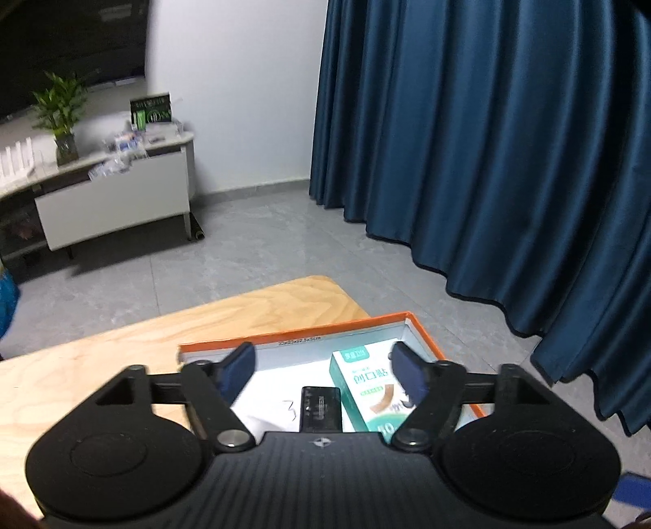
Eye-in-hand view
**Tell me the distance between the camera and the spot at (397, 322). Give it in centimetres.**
28.6

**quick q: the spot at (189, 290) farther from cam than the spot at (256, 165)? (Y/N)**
N.

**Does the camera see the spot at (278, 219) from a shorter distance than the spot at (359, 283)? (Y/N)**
N.

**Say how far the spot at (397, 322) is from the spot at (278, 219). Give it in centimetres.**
126.0

